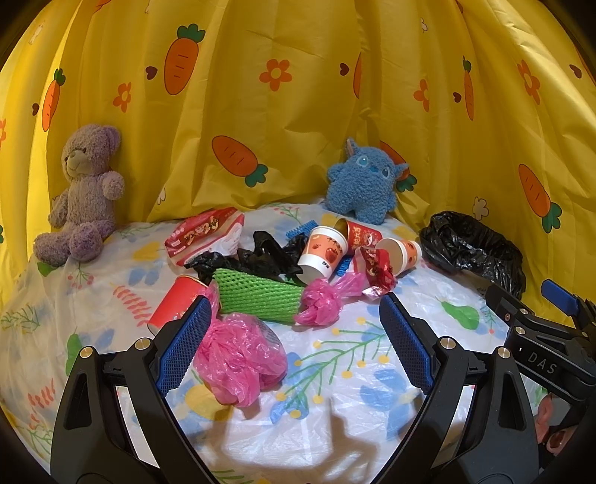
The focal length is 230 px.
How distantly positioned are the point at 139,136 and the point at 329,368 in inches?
22.62

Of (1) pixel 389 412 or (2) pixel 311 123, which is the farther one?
(2) pixel 311 123

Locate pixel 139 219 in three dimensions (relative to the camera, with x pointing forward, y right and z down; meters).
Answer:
(0.512, -0.426, -0.049)

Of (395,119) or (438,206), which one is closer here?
(395,119)

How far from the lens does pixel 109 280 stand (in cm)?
30.6

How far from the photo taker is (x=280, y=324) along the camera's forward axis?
11.29 inches

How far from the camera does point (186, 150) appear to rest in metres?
0.396

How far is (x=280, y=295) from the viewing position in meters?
0.277

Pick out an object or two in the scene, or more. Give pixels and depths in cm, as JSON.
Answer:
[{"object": "table", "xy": [335, 372], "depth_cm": 22.4}, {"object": "yellow curtain", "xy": [298, 93], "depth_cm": 43.4}]

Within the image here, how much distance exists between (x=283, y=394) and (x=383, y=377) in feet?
0.385

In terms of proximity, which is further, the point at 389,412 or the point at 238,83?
the point at 238,83

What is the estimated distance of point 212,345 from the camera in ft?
0.605

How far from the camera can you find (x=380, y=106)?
0.499 meters

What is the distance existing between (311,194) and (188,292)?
0.443 meters

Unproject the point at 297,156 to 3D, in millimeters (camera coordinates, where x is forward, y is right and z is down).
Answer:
(525, 5, -195)

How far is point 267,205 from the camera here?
1.935ft

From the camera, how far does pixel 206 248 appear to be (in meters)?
0.364

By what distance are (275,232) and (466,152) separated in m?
0.568
